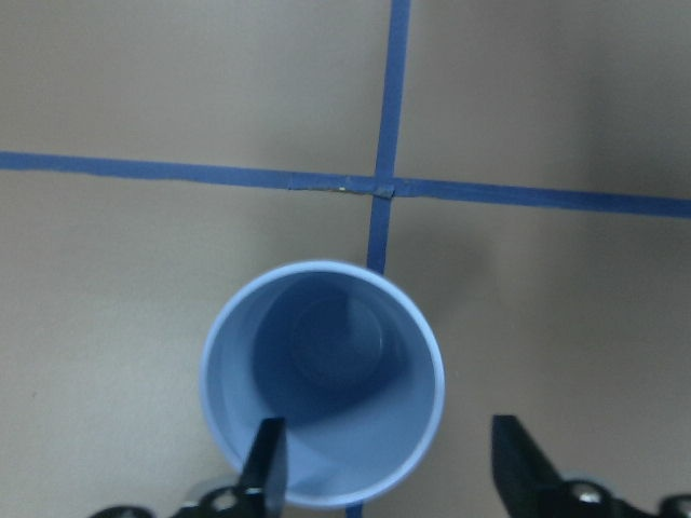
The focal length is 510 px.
Camera distance of pixel (430, 215)?
I'd estimate 26.3 cm.

Between pixel (376, 369) and pixel (285, 414), what's closest to the camera?
That would be pixel (285, 414).

From this vantage point, how far off is pixel (482, 137)?
26.0 cm, roughly.

What is the depth value of pixel (174, 80)?
26.2 cm or so.

What depth does the camera see pixel (567, 435) at?
About 26.8 cm from the camera.

Can you tell how far pixel (654, 181) is from the camera?
Depth: 25.9 cm.

Judging from the image, how far is pixel (482, 137) from pixel (174, 80)?
Close to 16.2 cm.

How far apart are pixel (285, 414) and pixel (376, 369) in real space, point to point?
Approximately 5.8 cm.

